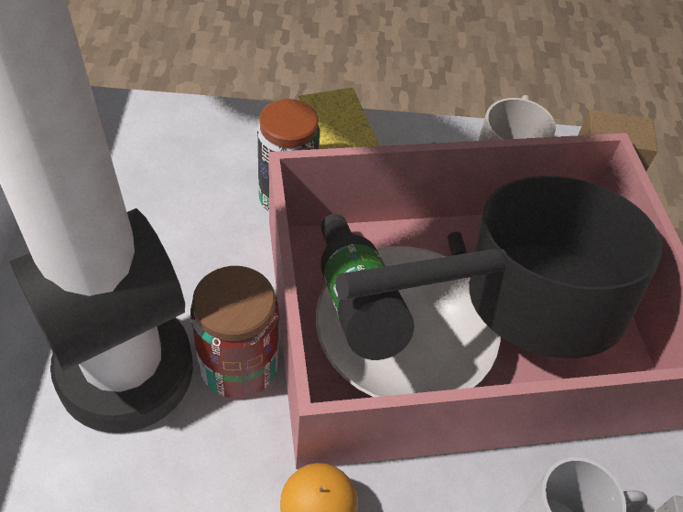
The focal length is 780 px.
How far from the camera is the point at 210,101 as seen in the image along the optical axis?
3.355 ft

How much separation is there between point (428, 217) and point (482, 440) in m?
0.290

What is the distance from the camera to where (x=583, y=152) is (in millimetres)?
869

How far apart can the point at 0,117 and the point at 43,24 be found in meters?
0.068

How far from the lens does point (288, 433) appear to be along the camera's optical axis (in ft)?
2.484

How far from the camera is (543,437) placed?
758 mm

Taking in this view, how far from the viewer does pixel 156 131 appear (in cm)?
98.4

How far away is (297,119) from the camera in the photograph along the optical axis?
827 mm

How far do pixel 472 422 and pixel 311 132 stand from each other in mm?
340

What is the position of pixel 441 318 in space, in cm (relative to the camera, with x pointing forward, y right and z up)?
(83.9, 10.8, -6.8)

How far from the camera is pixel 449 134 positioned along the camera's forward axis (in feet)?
3.340

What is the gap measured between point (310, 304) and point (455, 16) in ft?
6.079

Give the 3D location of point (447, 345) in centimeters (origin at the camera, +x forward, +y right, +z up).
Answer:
(82.0, 11.2, -9.4)

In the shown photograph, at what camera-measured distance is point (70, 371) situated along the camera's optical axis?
741 mm

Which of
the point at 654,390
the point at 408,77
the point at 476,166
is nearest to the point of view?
the point at 654,390

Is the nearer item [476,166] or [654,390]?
[654,390]

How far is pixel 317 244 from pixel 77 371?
29.8 cm

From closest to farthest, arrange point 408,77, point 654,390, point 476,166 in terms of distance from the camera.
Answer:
1. point 654,390
2. point 476,166
3. point 408,77

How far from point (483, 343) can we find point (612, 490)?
19.7 centimetres

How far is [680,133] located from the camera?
87.19 inches

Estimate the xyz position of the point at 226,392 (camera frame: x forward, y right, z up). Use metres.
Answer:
(0.760, -0.113, -0.134)

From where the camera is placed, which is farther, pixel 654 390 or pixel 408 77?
pixel 408 77
